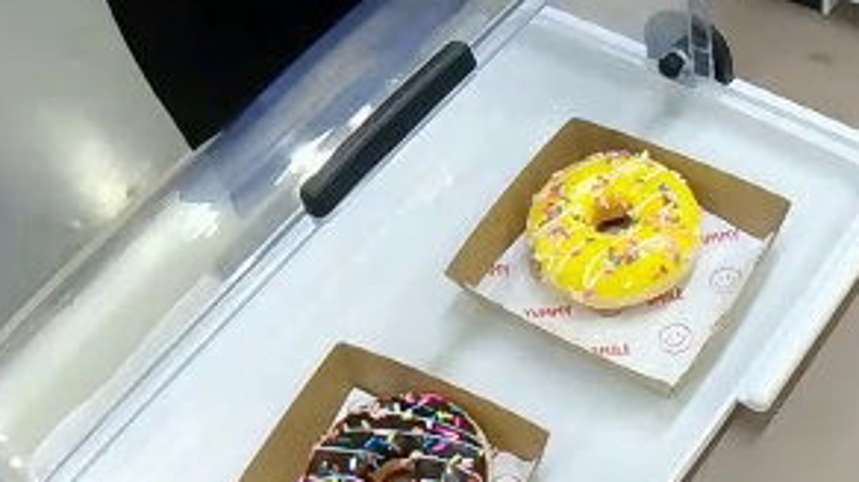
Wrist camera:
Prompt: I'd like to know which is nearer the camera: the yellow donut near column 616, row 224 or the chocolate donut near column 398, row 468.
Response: the chocolate donut

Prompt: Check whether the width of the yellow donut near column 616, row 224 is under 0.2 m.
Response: yes

